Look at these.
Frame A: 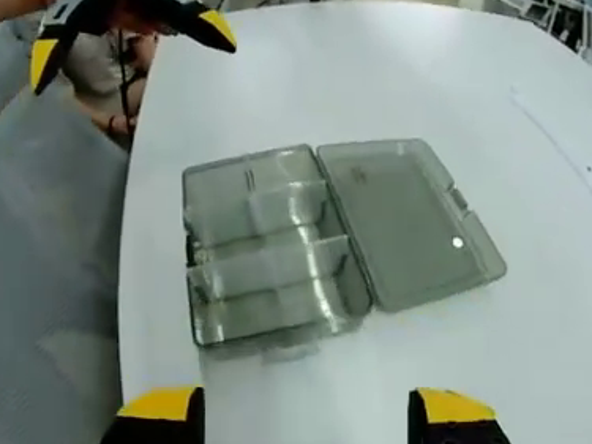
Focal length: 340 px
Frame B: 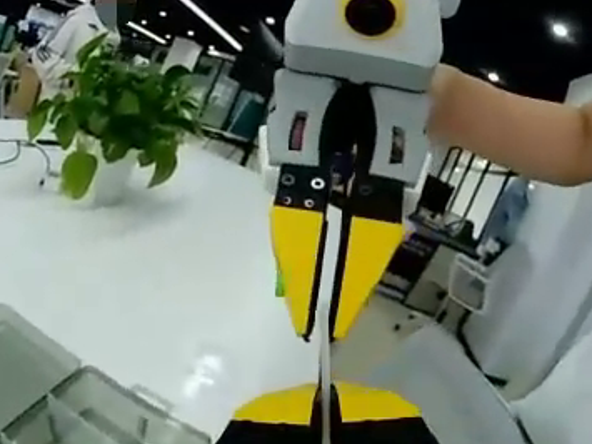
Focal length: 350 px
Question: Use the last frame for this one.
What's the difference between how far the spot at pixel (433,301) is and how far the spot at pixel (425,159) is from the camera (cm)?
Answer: approx. 282 cm

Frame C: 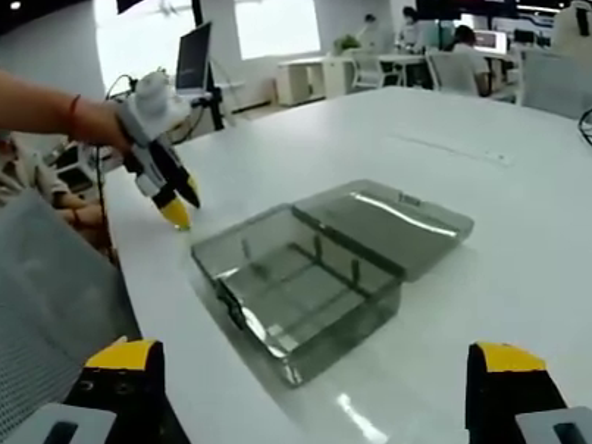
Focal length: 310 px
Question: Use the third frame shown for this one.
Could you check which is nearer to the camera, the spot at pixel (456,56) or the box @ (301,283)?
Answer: the box @ (301,283)

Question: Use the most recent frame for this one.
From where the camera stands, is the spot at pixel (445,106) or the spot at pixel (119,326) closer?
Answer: the spot at pixel (119,326)

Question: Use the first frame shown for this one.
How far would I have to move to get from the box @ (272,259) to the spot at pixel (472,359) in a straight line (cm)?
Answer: approx. 17 cm

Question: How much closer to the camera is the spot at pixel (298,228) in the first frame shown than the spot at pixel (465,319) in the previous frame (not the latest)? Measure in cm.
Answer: 243 cm

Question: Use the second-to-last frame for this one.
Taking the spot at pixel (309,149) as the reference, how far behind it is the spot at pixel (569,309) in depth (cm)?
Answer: approx. 142 cm

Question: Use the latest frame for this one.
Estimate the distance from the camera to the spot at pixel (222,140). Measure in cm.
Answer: approx. 79 cm

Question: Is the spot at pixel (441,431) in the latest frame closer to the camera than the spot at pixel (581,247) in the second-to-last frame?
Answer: yes

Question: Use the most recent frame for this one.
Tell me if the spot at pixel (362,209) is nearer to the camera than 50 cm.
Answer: yes

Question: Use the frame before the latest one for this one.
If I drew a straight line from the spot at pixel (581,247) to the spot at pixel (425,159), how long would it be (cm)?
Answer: approx. 229 cm

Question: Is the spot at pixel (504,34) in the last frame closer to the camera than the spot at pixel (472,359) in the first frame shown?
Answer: no

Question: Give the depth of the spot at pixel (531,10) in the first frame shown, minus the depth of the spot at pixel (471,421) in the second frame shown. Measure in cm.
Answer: 198 cm

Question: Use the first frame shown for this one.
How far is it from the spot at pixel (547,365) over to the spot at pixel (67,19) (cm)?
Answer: approx. 47 cm

